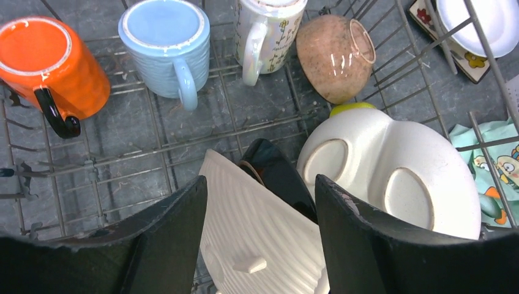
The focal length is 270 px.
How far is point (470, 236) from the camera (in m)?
0.24
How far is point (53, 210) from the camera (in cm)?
35.2
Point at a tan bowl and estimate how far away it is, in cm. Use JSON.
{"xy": [333, 59], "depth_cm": 33.2}
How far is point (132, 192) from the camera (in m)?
0.38
